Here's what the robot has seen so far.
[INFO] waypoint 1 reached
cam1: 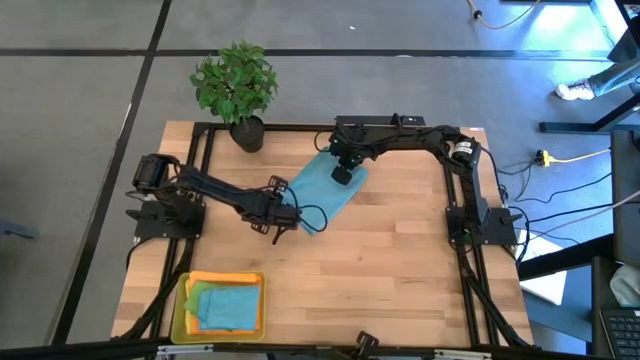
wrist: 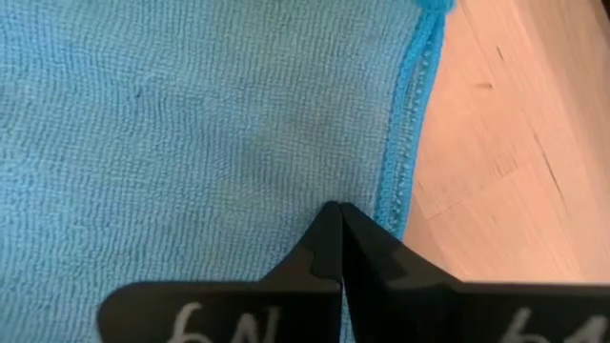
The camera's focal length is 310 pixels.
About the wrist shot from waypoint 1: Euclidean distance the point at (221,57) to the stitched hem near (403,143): 0.07 m
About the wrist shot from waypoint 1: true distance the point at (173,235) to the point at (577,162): 0.14 m
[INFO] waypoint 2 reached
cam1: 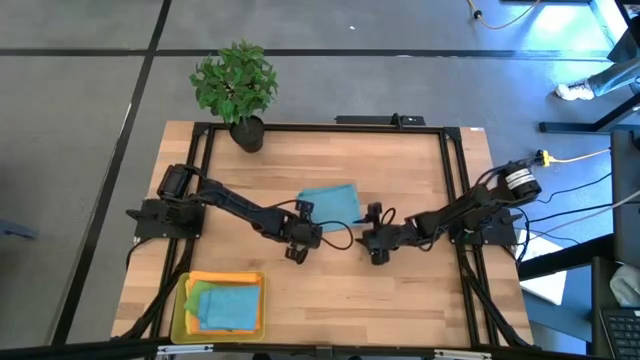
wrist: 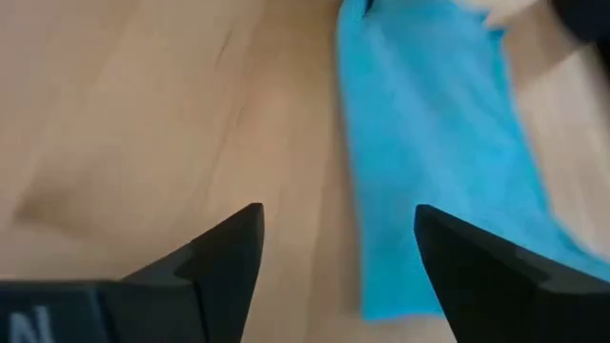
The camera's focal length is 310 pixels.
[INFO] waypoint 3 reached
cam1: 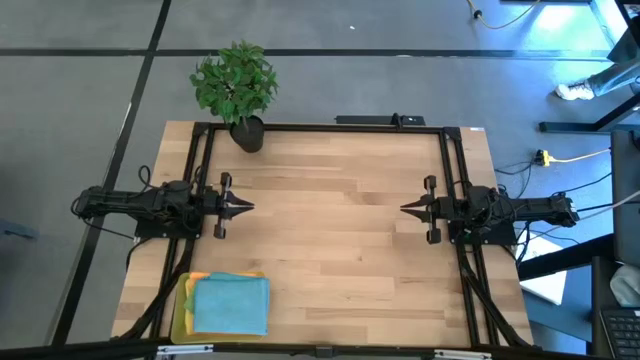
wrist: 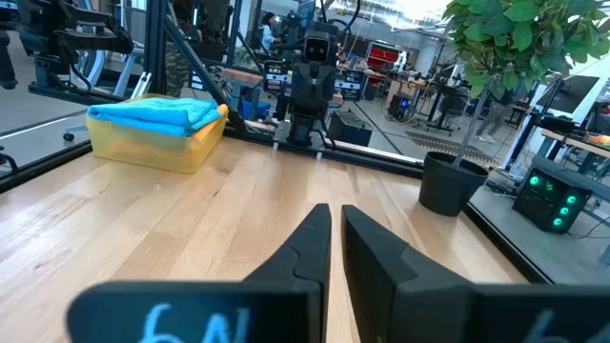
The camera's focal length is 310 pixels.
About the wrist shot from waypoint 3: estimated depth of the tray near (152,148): 0.50 m
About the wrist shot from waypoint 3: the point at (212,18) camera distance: 2.26 m
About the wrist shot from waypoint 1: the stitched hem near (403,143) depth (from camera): 0.11 m
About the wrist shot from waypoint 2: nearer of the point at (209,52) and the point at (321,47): The point at (209,52)
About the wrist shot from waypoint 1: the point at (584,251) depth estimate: 0.11 m
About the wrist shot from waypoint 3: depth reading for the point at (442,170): 0.57 m
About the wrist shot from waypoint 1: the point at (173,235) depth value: 0.10 m
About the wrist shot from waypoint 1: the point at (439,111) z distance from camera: 0.11 m
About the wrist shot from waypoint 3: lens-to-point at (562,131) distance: 3.22 m
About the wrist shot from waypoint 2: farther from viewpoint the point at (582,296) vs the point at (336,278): The point at (336,278)
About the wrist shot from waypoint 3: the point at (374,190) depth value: 0.64 m
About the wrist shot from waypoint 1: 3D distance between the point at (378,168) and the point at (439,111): 0.03 m
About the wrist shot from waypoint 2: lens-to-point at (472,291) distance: 0.07 m
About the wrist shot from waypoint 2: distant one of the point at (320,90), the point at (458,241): The point at (320,90)
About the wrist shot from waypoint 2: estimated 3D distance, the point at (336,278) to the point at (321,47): 0.13 m
